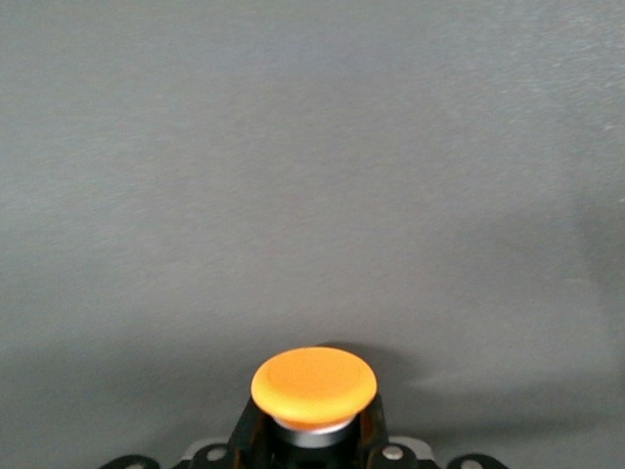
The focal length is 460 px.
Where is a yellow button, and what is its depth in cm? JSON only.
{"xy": [312, 393], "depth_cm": 13.3}
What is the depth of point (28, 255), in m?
0.179
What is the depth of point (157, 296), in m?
0.175
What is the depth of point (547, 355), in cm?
16.2
